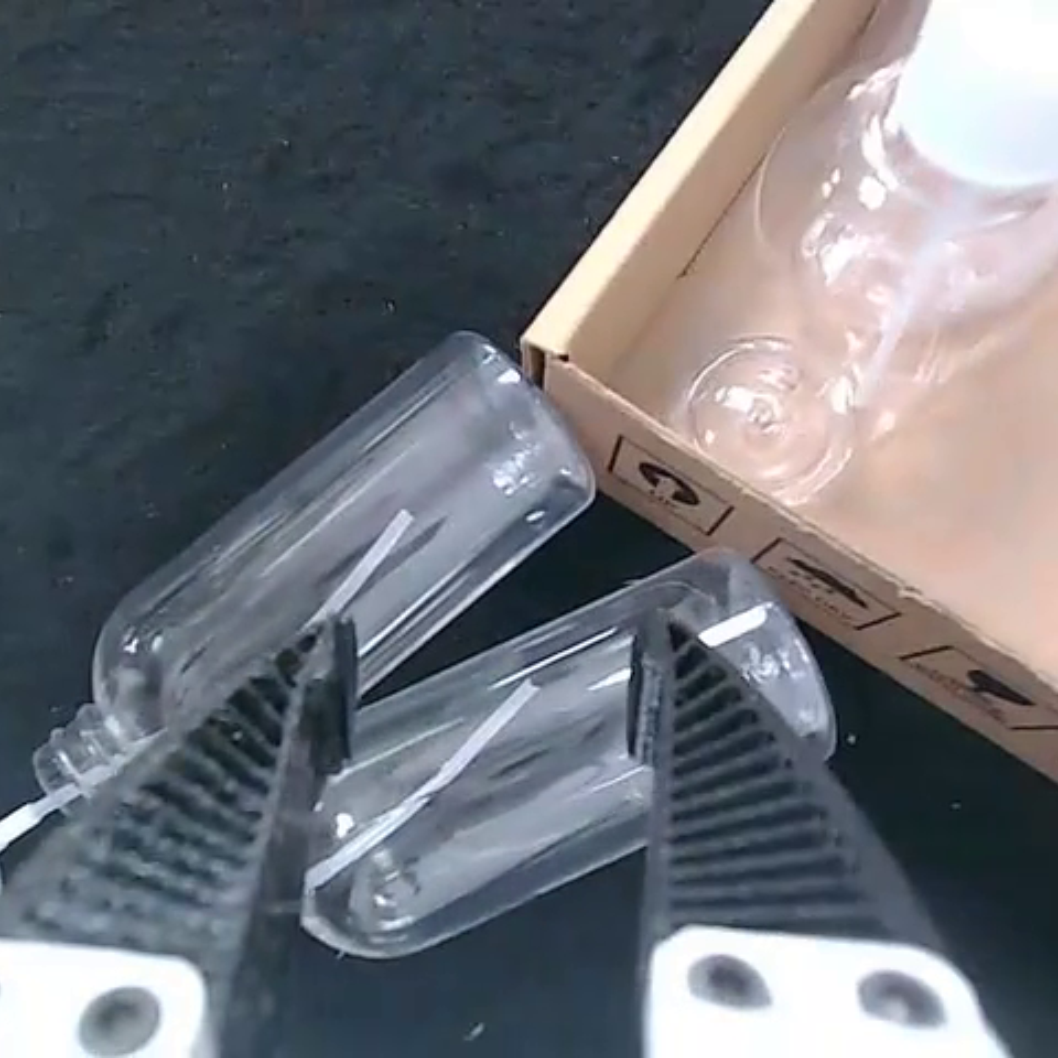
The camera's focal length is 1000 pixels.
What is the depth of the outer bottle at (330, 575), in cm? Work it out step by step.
Real span ≈ 12.0 cm
Opposite edges: (80, 777), (548, 401)
Apparent span = √((548 − 80)² + (777 − 401)²) = 600 px
Distance = focal length × real span / apparent span = 1000 × 12.0 / 600 = 20.0 cm
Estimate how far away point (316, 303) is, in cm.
23.3
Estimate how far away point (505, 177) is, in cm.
23.9
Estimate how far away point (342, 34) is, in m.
0.251
